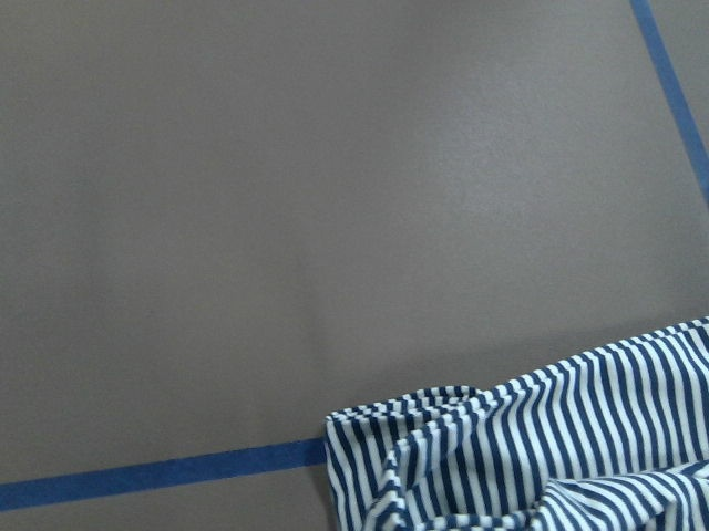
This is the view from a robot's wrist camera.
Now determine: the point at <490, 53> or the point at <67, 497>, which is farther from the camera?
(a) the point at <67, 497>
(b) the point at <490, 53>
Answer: b
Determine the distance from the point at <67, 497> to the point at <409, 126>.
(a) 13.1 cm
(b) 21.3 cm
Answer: b
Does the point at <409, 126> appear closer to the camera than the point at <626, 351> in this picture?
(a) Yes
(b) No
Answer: b
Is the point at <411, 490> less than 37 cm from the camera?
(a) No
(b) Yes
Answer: b
